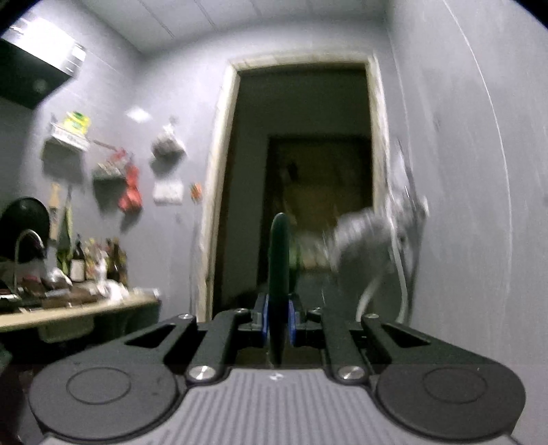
distance camera to pixel (91, 228) = 1160 millimetres
more distant: pixel (324, 58) or pixel (139, 46) = Pixel (139, 46)
nearest pick (pixel (138, 88), pixel (245, 135)) = Pixel (138, 88)
estimated depth of pixel (170, 202) = 1128 millimetres
